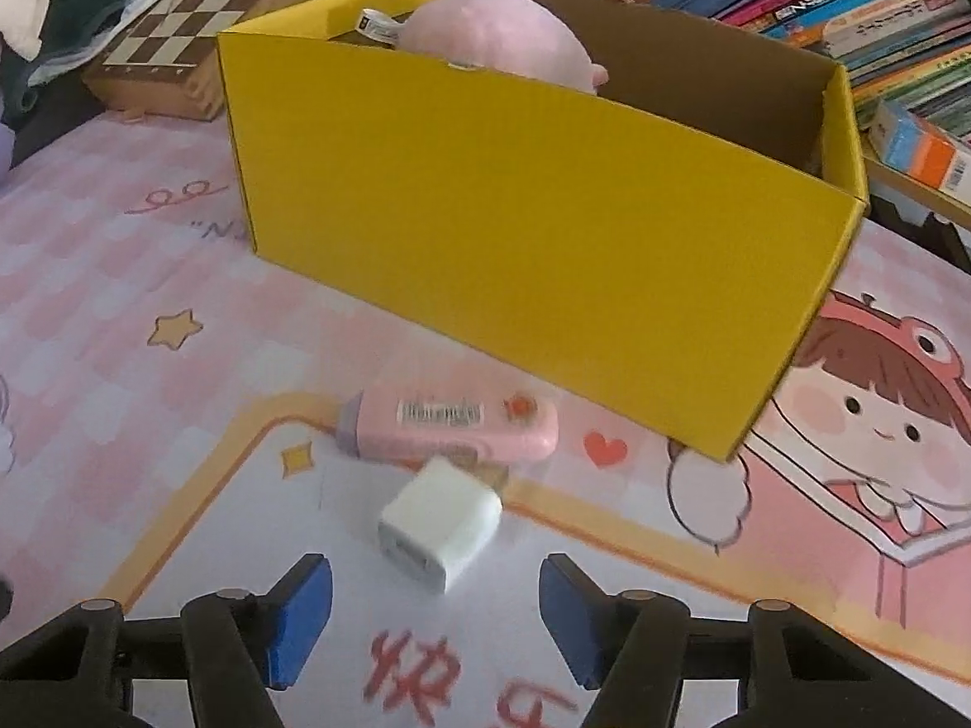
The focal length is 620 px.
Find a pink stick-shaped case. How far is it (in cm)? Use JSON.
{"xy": [453, 424], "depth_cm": 20.7}
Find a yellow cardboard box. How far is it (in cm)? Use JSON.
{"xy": [518, 216], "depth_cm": 19.4}
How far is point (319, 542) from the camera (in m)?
0.20
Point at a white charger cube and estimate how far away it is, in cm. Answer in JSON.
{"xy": [440, 534], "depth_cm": 17.4}
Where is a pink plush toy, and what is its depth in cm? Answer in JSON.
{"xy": [493, 28], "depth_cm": 21.0}
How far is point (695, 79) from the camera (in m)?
0.30
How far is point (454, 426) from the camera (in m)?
0.21
